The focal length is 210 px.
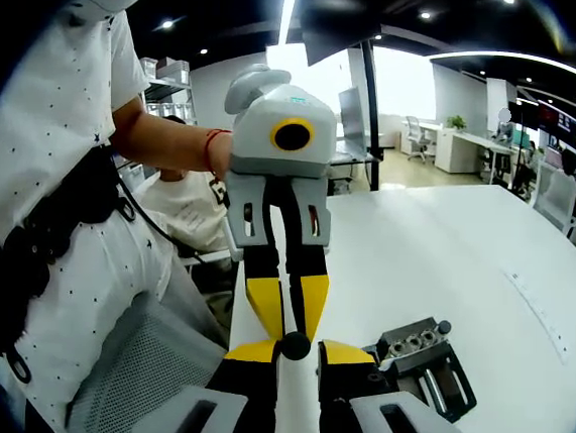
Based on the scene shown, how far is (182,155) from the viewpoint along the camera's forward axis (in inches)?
10.58

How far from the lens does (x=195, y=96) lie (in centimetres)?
368.5

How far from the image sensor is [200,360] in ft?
0.751

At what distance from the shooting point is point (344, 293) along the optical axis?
1.106 feet

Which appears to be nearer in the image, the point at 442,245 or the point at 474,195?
the point at 442,245

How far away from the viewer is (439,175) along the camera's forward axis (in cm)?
285.9

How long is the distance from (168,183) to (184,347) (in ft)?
2.425

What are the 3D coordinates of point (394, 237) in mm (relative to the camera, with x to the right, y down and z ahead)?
(247, 45, 451)

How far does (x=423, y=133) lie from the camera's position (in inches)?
131.05

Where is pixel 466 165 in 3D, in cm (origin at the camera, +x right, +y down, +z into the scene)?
(309.7, -101.0, 271.7)

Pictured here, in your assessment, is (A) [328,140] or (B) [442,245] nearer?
(A) [328,140]

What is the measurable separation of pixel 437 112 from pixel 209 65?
5021 mm

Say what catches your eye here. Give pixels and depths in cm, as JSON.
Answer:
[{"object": "stopper", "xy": [295, 346], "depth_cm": 10.3}]

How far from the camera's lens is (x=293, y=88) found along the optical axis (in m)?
0.140

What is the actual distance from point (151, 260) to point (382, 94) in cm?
486.8

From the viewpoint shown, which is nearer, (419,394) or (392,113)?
(419,394)

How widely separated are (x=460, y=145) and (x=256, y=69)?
3.940m

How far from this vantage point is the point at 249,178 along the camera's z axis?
0.166m
